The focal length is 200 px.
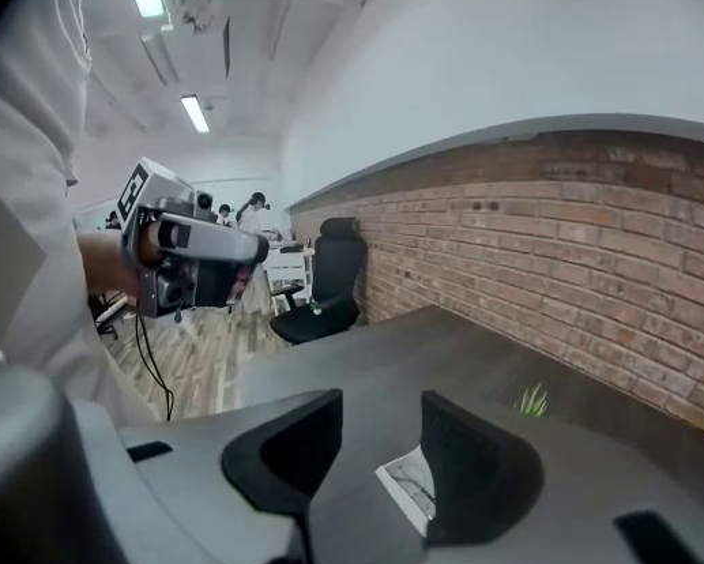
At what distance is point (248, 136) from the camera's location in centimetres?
388.2

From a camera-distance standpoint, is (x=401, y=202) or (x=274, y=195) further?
(x=274, y=195)

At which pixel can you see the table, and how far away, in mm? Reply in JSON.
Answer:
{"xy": [390, 360], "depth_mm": 551}

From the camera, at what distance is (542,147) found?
395 mm

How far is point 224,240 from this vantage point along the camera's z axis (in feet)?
0.500

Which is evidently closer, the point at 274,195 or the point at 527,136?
the point at 527,136

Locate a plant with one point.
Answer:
[535, 401]

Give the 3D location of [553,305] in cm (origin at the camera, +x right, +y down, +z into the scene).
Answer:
(60.5, 6.8, 44.5)

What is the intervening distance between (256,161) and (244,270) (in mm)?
5166

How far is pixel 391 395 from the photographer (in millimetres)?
423

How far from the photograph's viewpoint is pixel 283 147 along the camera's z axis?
3.766m

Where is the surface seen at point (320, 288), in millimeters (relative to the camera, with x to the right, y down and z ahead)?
(-258, 49, 1692)

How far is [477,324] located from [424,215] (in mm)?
558

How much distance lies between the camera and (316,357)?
584mm

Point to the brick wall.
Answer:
[594,264]

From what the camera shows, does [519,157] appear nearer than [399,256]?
Yes

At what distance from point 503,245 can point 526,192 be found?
0.634 feet

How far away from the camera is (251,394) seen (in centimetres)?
44.5

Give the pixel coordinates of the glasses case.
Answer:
(413, 482)

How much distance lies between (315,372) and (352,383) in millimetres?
109

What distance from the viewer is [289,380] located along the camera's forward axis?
1.617 feet
